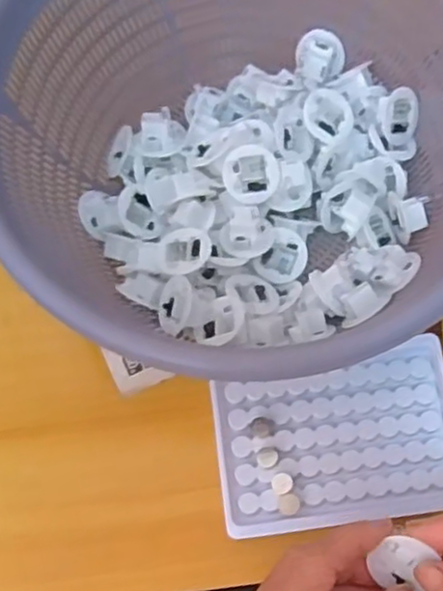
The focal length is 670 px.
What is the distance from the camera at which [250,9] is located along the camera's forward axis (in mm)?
464

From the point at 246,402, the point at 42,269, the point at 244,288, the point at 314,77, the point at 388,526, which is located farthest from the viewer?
the point at 314,77

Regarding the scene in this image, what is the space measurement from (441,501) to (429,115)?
9.42 inches

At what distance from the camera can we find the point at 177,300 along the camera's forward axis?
384 mm

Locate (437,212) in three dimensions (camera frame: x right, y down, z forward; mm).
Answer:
(131, -49, 408)

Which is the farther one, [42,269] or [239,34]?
[239,34]

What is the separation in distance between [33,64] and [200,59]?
0.398 feet

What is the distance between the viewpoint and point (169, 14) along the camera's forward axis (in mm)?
461

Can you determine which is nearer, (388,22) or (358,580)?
(358,580)

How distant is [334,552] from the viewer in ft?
0.837

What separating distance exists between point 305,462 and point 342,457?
0.066 feet

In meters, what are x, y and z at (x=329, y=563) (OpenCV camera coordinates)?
(0.043, 0.107, 0.252)

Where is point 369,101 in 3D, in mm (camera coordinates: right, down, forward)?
(94, -119, 438)

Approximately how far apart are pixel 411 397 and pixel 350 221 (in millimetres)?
118

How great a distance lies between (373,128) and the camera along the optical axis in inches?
17.08

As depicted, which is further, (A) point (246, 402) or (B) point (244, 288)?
(B) point (244, 288)

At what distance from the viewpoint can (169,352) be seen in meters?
0.308

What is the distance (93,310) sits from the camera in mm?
319

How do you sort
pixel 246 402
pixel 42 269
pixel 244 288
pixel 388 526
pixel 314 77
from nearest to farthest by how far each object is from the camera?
pixel 388 526
pixel 42 269
pixel 246 402
pixel 244 288
pixel 314 77

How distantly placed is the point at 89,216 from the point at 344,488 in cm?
22.6

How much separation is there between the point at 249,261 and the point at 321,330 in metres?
0.061

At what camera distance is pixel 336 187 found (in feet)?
1.396

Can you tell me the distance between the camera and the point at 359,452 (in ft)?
1.143
